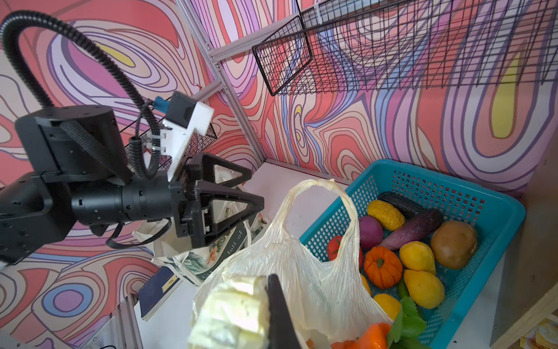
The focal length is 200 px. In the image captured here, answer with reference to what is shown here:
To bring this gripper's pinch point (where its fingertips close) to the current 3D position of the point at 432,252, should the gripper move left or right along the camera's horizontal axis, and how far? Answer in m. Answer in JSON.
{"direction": "right", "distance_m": 0.323}

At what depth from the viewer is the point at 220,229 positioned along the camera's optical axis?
8.65 inches

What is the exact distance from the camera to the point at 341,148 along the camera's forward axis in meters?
0.618

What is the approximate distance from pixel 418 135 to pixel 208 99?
0.683 meters

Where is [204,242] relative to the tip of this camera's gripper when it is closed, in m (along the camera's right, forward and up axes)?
(-0.067, 0.114, -0.018)

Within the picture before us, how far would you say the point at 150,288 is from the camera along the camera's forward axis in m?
0.673

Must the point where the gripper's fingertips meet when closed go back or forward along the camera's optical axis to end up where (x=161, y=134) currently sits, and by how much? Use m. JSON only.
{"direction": "forward", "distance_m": 0.112}

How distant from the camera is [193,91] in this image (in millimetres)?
722

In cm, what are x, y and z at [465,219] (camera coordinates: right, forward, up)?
(41.1, 40.4, -8.8)

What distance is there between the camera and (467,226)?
37.5 cm

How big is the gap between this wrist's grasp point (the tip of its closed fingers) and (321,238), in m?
0.409

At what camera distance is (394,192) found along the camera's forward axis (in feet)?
1.697

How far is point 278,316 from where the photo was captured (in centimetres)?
6.7

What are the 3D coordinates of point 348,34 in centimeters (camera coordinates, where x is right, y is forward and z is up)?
(17.1, 41.1, 27.4)

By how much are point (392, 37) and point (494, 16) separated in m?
0.128

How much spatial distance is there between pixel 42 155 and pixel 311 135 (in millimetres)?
618

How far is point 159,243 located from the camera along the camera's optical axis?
0.457 m

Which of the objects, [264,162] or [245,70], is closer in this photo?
[245,70]

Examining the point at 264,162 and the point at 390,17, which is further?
the point at 264,162

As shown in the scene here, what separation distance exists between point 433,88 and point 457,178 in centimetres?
20.7

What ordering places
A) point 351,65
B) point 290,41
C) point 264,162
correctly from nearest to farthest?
point 351,65 → point 290,41 → point 264,162

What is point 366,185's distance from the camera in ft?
1.678

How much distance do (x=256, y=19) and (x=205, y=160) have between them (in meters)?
0.443

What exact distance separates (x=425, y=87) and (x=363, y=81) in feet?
0.394

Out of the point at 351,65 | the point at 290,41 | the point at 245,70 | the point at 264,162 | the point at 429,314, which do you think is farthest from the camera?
the point at 264,162

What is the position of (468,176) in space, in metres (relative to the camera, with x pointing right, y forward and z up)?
(0.437, 0.423, -0.006)

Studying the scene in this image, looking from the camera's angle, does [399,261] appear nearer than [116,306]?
Yes
